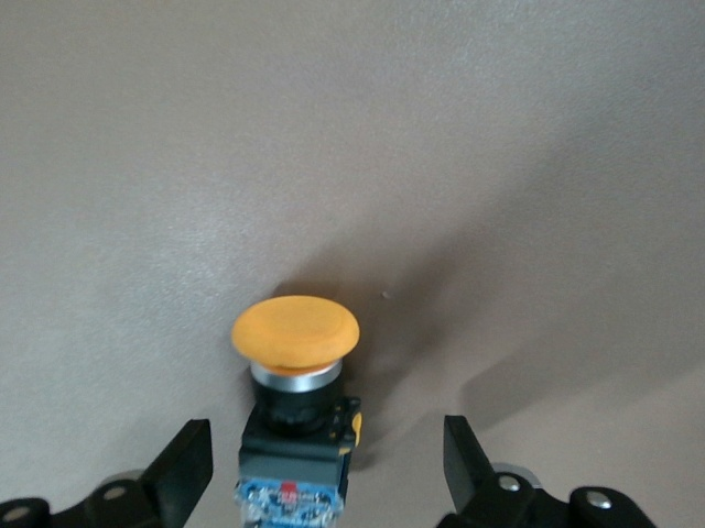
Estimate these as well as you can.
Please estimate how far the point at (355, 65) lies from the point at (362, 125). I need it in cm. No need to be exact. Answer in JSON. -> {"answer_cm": 2}
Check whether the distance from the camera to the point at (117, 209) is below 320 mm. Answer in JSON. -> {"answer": true}
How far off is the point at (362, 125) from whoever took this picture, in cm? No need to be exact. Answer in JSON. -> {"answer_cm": 13}
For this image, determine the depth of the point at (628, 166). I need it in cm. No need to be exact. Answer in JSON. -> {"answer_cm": 13}
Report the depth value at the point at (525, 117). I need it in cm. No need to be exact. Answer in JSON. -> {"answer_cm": 13}
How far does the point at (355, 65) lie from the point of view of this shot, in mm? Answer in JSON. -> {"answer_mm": 127}
